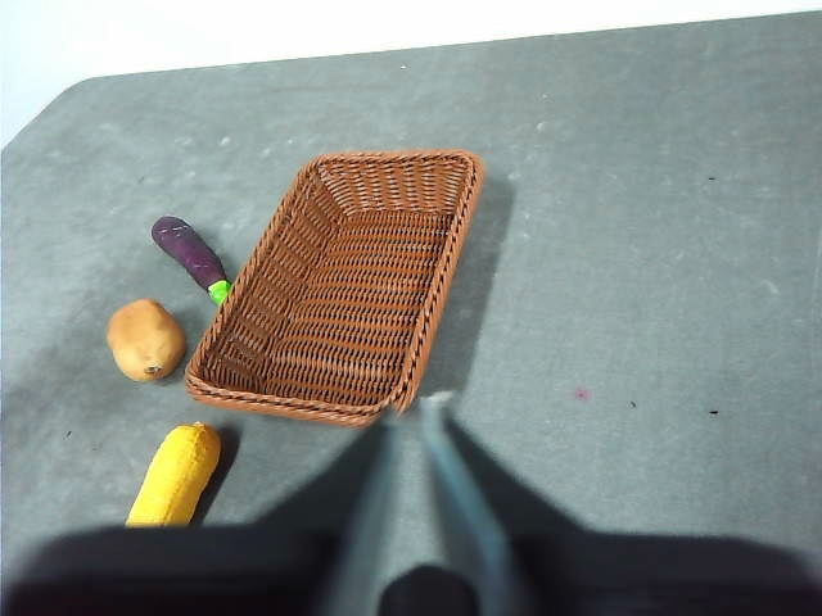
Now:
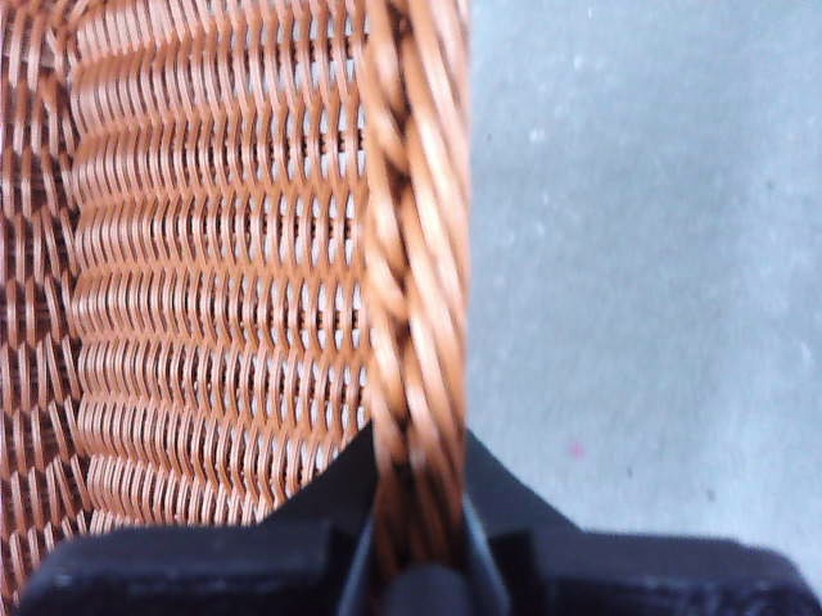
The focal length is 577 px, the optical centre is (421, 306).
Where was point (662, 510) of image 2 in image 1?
[667, 433]
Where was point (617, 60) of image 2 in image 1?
[566, 117]
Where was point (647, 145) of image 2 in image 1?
[601, 165]
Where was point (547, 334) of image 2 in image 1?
[537, 308]
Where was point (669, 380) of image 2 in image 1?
[652, 326]
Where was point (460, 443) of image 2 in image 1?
on the gripper
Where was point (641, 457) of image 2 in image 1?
[638, 391]
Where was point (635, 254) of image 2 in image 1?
[604, 239]
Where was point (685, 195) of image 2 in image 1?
[638, 193]
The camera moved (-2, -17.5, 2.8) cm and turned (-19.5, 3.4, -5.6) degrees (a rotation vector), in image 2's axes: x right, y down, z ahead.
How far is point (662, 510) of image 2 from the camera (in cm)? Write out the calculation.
Match in image 1: (667, 433)
Lens distortion: small
With the camera's turn undone = (667, 433) rotated by (19.5, -3.4, 5.6) degrees = (619, 255)
Shift in y = 255 - 510 = -255 px
Pixels from centre = 255 - 306 = -51 px
Depth = (focal length × move down - pixels from centre × move ahead) / shift = (577 × (-17.5) - (-51) × 2.8) / (-255) = (-10097.5 - (-142.8)) / (-255) = -9954.7 / (-255) = 39.0 cm
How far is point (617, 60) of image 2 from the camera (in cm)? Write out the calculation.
Match in image 1: (566, 117)
Lens distortion: small
With the camera's turn undone = (566, 117) rotated by (19.5, -3.4, 5.6) degrees = (585, -115)
Shift in y = -115 - 60 = -175 px
Pixels from centre = -115 - 306 = -421 px
Depth = (focal length × move down - pixels from centre × move ahead) / shift = (577 × (-17.5) - (-421) × 2.8) / (-175) = (-10097.5 - (-1178.8)) / (-175) = -8918.7 / (-175) = 51.0 cm
